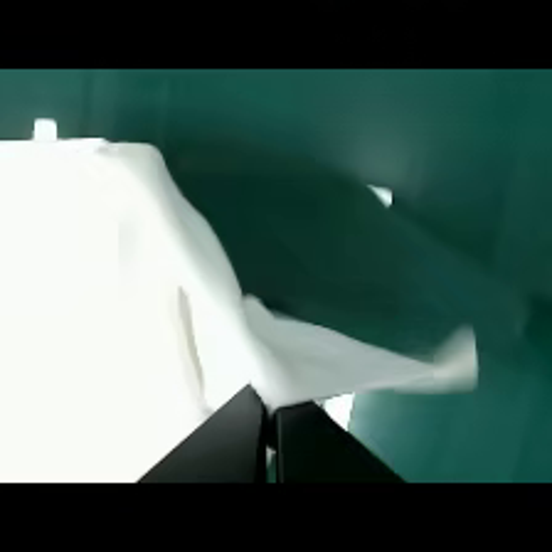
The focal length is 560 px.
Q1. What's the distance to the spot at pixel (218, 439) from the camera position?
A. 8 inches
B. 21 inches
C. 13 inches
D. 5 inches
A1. D

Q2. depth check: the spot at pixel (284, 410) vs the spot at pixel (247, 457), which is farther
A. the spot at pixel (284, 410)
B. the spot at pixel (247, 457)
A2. A

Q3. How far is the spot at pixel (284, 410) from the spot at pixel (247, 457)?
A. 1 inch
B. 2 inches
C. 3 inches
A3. A

